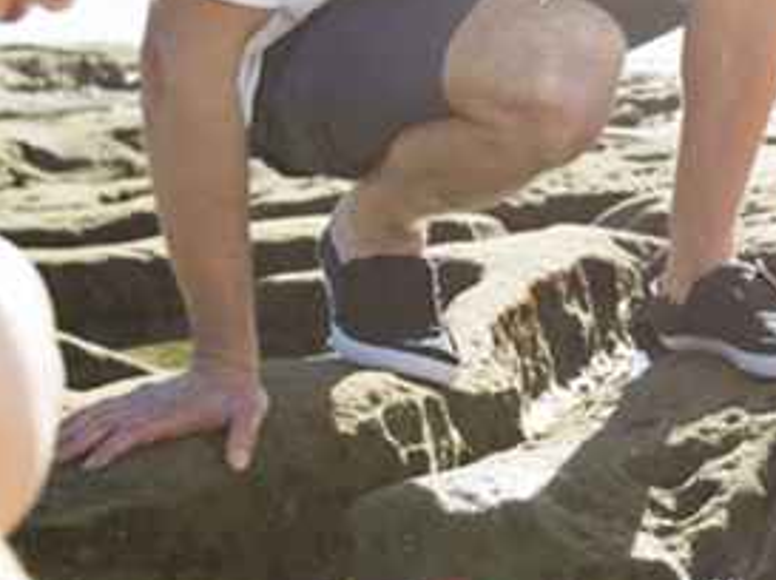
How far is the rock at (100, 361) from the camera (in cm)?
349.0
